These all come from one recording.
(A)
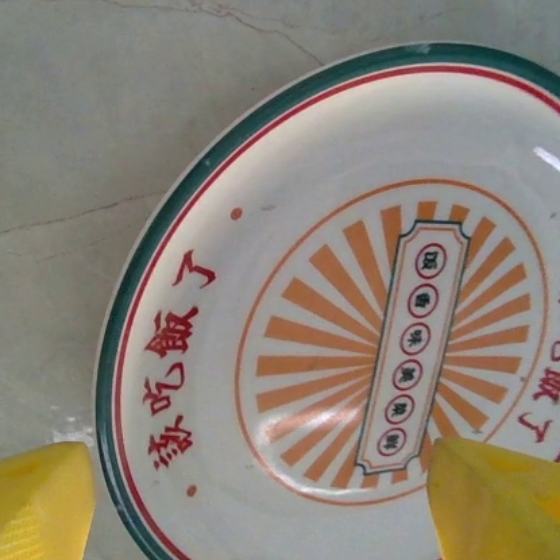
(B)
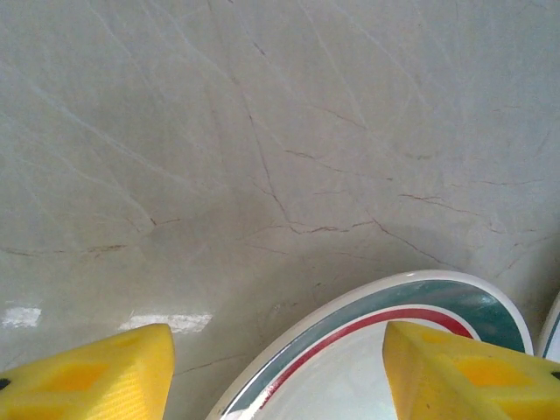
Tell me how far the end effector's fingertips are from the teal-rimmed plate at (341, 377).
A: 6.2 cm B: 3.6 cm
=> A
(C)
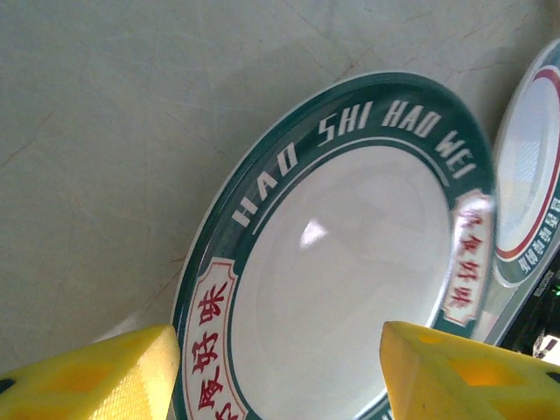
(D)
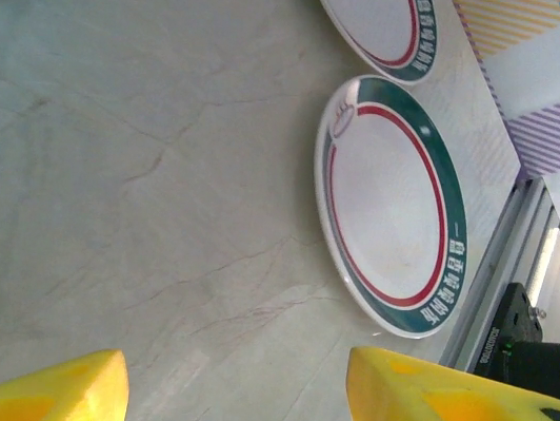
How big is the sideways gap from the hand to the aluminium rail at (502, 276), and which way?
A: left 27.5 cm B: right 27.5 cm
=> B
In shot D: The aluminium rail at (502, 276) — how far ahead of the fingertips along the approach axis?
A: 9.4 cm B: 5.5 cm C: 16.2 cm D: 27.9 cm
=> D
